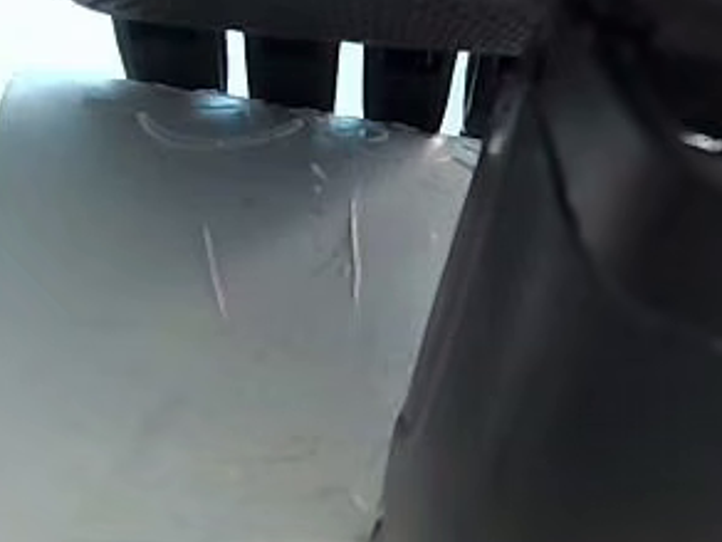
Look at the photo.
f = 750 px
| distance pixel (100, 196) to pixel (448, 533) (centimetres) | 5.2 |
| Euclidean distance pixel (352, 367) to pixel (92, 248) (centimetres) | 3.1 |
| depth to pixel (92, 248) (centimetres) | 8.5 |
